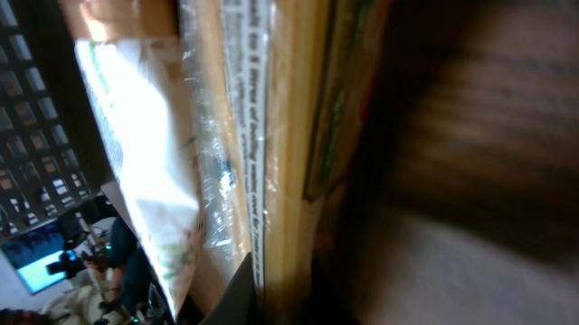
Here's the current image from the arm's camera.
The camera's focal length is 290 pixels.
<question>The spot at pixel 539,59 or the spot at pixel 112,15: which one is farther away from the camera?</question>
<answer>The spot at pixel 112,15</answer>
<question>Where along the depth axis is the spot at pixel 481,161, counting from the camera (cm)?</question>
<answer>7.5 centimetres</answer>
<question>Does the spot at pixel 52,246 lie farther from the camera than the spot at pixel 52,309? Write 1 for yes and 0 for no.</question>
<answer>1</answer>
